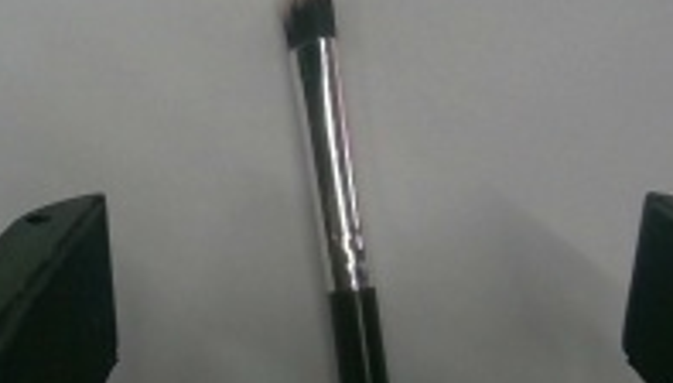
Depth estimate for the make-up brush at (333, 182), please.
Answer: roughly 12.2 centimeters
Depth estimate for pixel (548, 288), please.
Answer: roughly 12.1 centimeters
Depth estimate for pixel (97, 66), please.
Answer: roughly 12.5 centimeters
